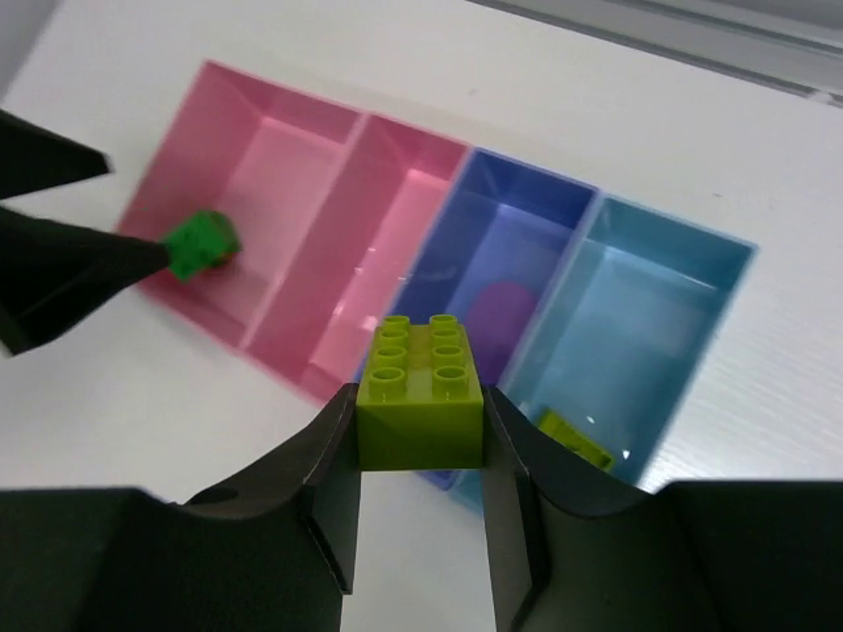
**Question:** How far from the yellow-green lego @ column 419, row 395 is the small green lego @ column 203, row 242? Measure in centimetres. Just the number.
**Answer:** 31

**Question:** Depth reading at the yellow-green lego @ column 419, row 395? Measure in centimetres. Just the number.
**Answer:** 13

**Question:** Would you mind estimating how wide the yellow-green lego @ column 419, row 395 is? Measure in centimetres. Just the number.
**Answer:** 3

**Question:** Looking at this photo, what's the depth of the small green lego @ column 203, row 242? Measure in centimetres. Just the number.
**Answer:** 38

